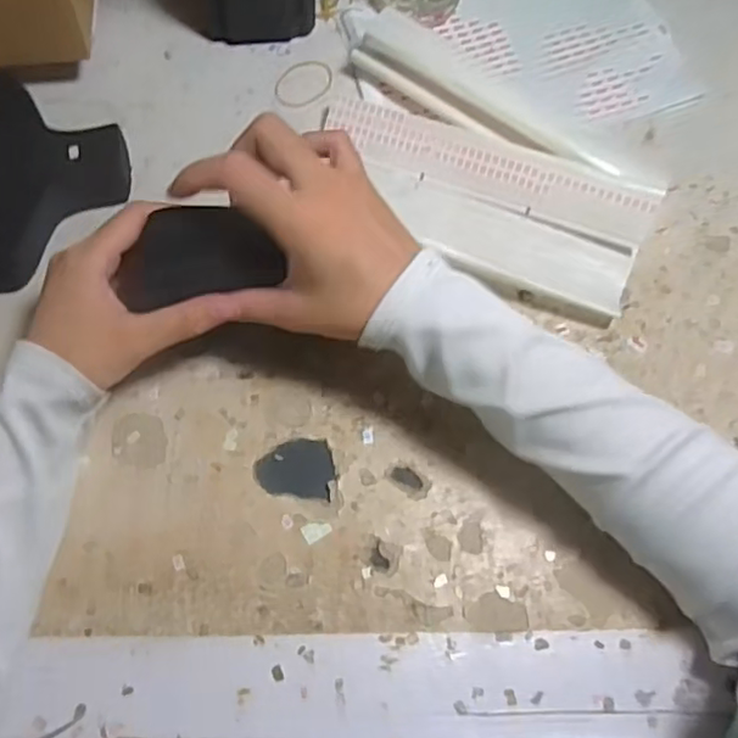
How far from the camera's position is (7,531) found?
0.312m

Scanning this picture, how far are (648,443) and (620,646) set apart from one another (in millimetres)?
108

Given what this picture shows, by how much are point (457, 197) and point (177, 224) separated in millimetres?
177

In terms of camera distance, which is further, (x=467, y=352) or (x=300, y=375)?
(x=300, y=375)

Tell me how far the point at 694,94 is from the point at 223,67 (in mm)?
311

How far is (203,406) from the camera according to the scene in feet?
1.271

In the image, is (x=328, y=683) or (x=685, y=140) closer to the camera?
(x=328, y=683)

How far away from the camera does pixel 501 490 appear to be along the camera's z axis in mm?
387

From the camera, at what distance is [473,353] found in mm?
330

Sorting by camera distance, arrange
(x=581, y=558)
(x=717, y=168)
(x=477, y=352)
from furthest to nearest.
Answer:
(x=717, y=168) > (x=581, y=558) > (x=477, y=352)

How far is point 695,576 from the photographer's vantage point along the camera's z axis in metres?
0.322

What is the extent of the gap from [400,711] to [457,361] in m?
0.168

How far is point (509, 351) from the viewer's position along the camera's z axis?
0.329 m

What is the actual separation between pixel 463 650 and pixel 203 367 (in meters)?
0.204

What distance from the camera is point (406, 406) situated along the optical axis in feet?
1.302

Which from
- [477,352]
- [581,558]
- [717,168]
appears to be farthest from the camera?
[717,168]

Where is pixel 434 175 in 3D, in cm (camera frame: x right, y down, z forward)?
(3.6, -11.8, 45.5)

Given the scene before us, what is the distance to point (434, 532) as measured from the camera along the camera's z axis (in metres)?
0.370

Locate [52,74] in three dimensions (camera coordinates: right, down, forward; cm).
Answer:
(-22.0, -20.1, 47.1)

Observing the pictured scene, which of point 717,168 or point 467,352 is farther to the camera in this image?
point 717,168

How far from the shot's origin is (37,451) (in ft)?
1.067

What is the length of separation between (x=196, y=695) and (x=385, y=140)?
0.341 meters

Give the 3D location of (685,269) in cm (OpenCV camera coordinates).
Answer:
(18.0, -5.6, 44.5)
